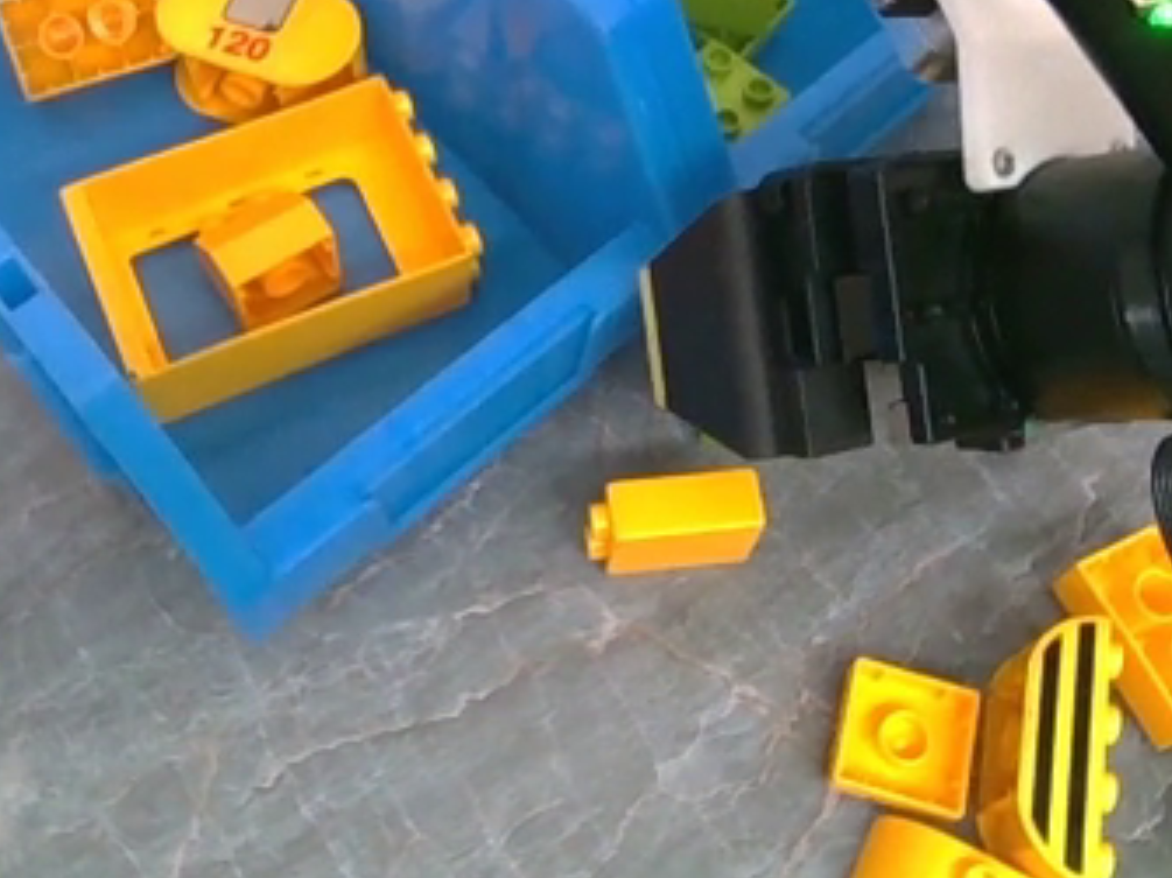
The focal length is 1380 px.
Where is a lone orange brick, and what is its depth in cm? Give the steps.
Location: (676, 519)
Edge pixels: (587, 531), (768, 512)
Size in pixels = √((768 − 587)² + (531 − 512)²) = 182 px
Physical size ≈ 4.6 cm
Distance from the camera = focal length × physical size / size in pixels = 1380 × 4.6 / 182 = 34.9 cm
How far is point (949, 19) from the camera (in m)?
0.29
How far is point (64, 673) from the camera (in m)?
0.35
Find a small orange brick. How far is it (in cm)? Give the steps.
Location: (75, 26)
Edge pixels: (8, 51), (156, 9)
Size in pixels = √((156 − 8)² + (51 − 9)²) = 154 px
Physical size ≈ 4.6 cm
Distance from the camera = focal length × physical size / size in pixels = 1380 × 4.6 / 154 = 41.2 cm
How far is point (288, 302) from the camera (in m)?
0.39
